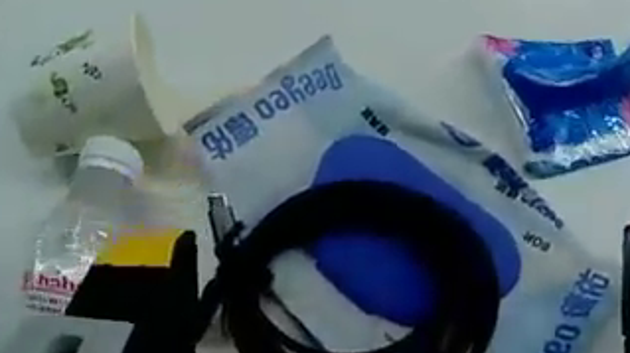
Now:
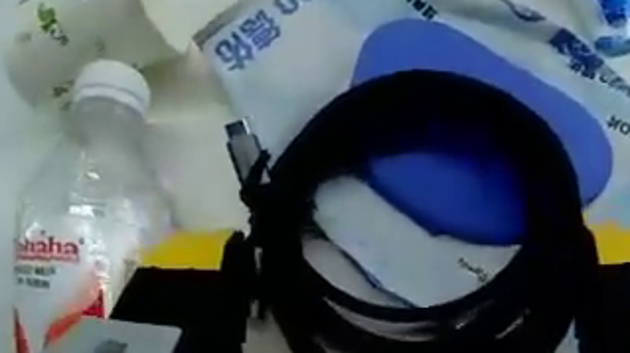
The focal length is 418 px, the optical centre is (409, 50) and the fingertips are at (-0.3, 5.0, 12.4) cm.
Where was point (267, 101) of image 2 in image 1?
[242, 187]
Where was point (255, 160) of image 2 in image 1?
[230, 228]
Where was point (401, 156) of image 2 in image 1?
[346, 245]
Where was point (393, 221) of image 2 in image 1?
[334, 298]
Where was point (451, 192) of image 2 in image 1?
[382, 280]
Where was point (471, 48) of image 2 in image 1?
[413, 165]
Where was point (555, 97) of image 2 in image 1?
[478, 212]
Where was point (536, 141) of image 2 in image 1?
[455, 249]
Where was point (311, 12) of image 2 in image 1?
[284, 120]
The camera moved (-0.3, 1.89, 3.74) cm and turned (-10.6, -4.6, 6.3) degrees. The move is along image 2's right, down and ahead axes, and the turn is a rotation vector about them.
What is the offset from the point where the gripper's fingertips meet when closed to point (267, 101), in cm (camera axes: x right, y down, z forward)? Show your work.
Match in image 1: (242, 187)
Lens distortion: too large to triangulate
Depth ≈ 15.4 cm
Right of the camera ≈ -5.5 cm
Down from the camera ≈ 2.0 cm
From the fingertips = (right, down, depth) - fingertips = (-5.5, 2.0, 15.4) - (-0.3, 5.0, 12.4) = (-5.2, -3.0, 3.0) cm
Would closing now pinch that exact spot? no
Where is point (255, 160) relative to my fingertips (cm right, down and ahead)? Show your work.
Match in image 1: (230, 228)
Lens distortion: too large to triangulate
Depth ≈ 13.6 cm
Right of the camera ≈ -5.4 cm
Down from the camera ≈ 3.9 cm
From the fingertips = (right, down, depth) - fingertips = (-5.4, 3.9, 13.6) - (-0.3, 5.0, 12.4) = (-5.1, -1.1, 1.2) cm
Would closing now pinch that exact spot? no
